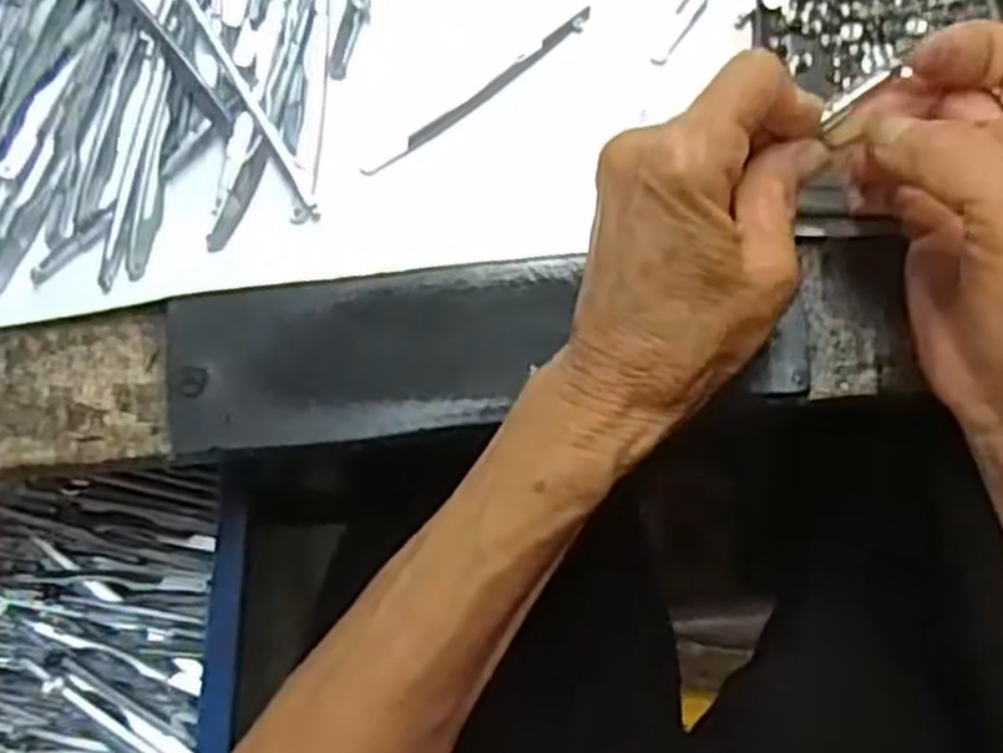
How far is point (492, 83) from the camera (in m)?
0.364
